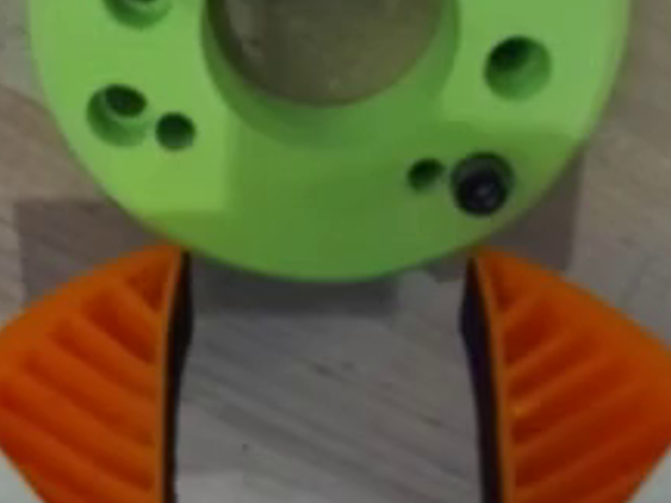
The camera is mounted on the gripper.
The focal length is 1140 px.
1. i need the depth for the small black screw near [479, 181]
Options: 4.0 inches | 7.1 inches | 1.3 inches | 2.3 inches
7.1 inches
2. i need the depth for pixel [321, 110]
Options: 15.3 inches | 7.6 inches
7.6 inches
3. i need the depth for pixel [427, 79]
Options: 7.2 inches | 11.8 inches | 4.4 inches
7.2 inches
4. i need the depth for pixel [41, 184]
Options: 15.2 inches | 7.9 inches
7.9 inches
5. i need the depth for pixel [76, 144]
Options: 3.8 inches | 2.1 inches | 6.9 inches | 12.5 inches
6.9 inches
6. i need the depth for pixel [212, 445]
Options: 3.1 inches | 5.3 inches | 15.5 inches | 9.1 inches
9.1 inches
